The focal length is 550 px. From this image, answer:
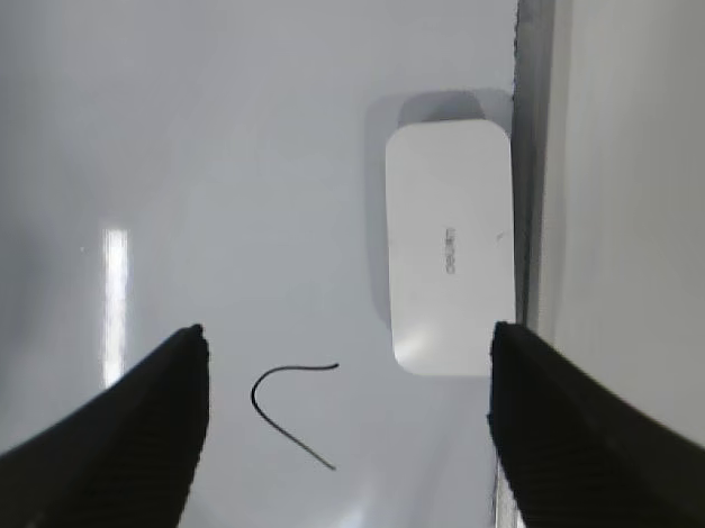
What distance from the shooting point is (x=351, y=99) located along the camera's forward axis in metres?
0.306

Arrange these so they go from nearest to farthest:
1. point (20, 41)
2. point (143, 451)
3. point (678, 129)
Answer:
point (143, 451), point (678, 129), point (20, 41)

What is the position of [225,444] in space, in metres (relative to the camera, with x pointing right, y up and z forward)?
(-0.079, -0.112, 0.350)

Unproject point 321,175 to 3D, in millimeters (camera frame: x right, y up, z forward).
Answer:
(-18, 51, 316)

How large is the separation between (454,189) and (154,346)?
8.22 inches

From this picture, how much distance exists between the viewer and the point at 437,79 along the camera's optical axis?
29.6 centimetres

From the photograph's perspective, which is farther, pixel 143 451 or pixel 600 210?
pixel 600 210

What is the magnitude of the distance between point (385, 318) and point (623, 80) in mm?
178

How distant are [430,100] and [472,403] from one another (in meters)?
0.170

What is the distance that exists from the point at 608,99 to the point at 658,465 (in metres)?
0.260

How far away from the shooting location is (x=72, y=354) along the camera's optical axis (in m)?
0.361

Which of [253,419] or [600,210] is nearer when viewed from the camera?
[600,210]

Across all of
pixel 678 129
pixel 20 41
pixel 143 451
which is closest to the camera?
pixel 143 451

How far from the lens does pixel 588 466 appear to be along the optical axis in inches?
3.09

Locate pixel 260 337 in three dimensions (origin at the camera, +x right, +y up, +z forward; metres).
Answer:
(-0.056, -0.044, 0.335)

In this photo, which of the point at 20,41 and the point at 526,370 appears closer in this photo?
the point at 526,370

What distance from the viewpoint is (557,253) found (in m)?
0.300

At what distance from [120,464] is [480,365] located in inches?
10.03

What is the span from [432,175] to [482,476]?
172mm

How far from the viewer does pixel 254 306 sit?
0.333m

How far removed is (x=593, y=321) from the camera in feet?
0.990

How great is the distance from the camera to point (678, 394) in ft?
0.982

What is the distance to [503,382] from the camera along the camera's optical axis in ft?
0.366
